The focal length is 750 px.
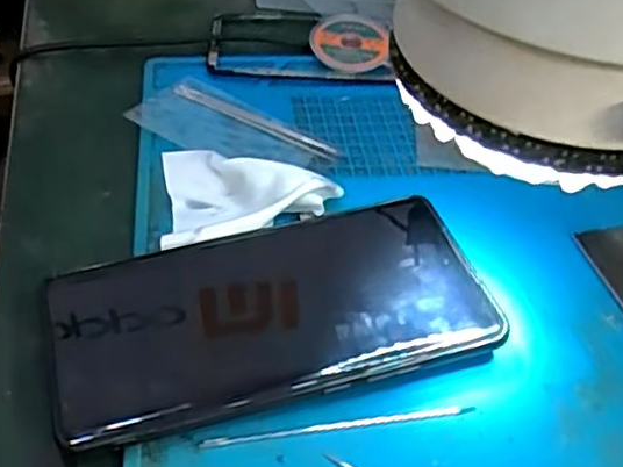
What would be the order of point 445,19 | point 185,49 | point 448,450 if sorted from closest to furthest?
point 445,19, point 448,450, point 185,49

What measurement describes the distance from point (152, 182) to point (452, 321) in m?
0.148

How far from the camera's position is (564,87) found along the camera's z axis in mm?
171

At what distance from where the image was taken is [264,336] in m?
0.287

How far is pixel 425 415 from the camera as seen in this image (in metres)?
0.284

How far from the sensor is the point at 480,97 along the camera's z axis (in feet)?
0.602

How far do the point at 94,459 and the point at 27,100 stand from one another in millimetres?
214

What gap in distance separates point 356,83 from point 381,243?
0.424 feet

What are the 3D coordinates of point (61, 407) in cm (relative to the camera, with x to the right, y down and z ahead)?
(-8.7, 6.0, 25.9)

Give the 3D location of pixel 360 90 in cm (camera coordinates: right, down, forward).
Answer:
(2.6, -7.8, 40.7)

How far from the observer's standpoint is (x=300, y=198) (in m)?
0.327

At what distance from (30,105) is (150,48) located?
7.7cm

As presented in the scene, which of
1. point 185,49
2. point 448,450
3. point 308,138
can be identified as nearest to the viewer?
point 448,450

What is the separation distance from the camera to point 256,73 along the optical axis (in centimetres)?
41.2

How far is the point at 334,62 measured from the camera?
0.415m

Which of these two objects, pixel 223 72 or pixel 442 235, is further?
pixel 223 72

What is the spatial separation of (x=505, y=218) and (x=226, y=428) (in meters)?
0.168

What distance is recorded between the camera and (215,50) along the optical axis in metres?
0.425

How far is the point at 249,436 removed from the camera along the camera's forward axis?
0.881 feet

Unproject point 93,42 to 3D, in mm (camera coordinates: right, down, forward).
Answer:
(-128, -112, 420)

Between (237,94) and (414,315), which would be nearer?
(414,315)

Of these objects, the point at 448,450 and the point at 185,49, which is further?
the point at 185,49

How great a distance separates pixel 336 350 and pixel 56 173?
172 mm
